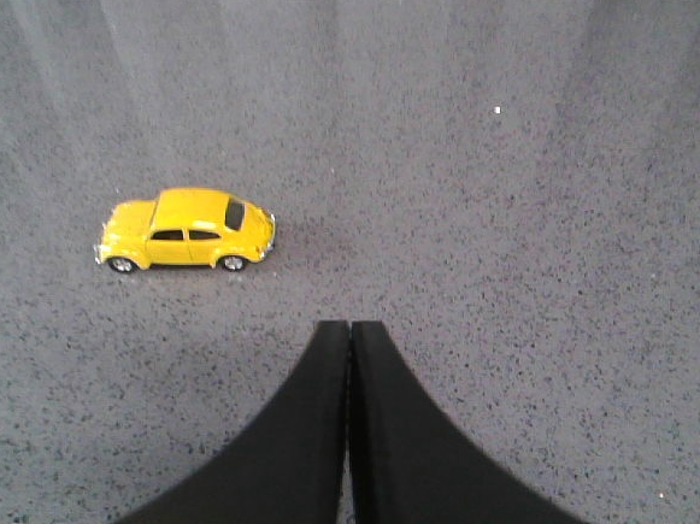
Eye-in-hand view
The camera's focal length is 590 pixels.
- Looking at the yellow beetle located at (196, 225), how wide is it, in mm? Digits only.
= 48
